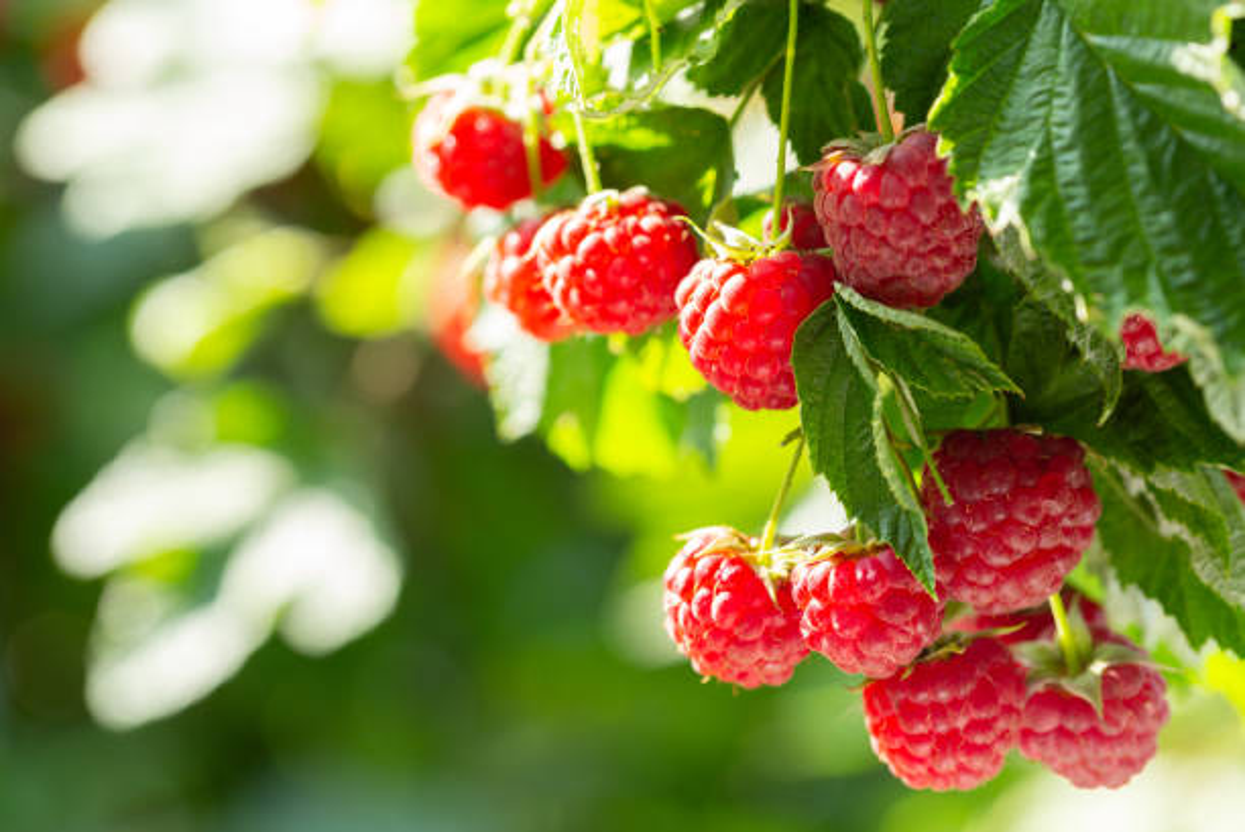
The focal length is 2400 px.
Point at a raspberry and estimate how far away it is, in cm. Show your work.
Pixel: (1008, 517)
Endpoints: (979, 611), (1032, 436)
Size in pixels = sqrt((1032 - 979)^2 + (611 - 436)^2) = 183 px
Actual size ≈ 2.2 cm
Depth = focal length * actual size / size in pixels = 2400 * 2.2 / 183 = 28.9 cm
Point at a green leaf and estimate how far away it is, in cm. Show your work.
Pixel: (855, 438)
Endpoints: (808, 318), (930, 590)
Size in pixels = sqrt((930 - 808)^2 + (590 - 318)^2) = 298 px
Actual size ≈ 3.5 cm
Depth = focal length * actual size / size in pixels = 2400 * 3.5 / 298 = 28.2 cm
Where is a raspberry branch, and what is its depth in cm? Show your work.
Pixel: (782, 497)
Endpoints: (763, 550), (802, 432)
Size in pixels = sqrt((802 - 763)^2 + (550 - 432)^2) = 124 px
Actual size ≈ 1.6 cm
Depth = focal length * actual size / size in pixels = 2400 * 1.6 / 124 = 31.0 cm
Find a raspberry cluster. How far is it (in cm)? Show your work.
Pixel: (938, 649)
Endpoints: (666, 576), (1162, 678)
Size in pixels = sqrt((1162 - 666)^2 + (678 - 576)^2) = 506 px
Actual size ≈ 6.4 cm
Depth = focal length * actual size / size in pixels = 2400 * 6.4 / 506 = 30.4 cm
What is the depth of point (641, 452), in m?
0.38
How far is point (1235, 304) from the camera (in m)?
0.25
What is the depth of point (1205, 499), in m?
0.30
